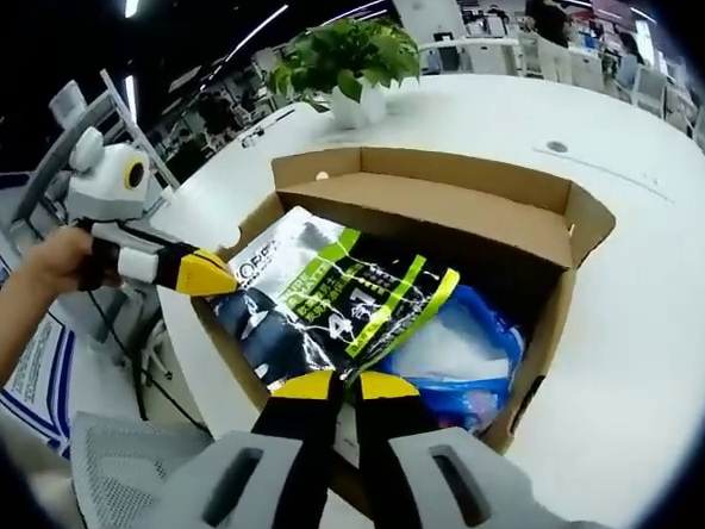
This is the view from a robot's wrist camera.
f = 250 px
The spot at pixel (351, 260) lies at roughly 17.0 centimetres from the camera.
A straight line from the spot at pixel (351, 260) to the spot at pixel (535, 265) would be 11.8 centimetres long.
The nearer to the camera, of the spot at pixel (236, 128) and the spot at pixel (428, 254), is the spot at pixel (428, 254).
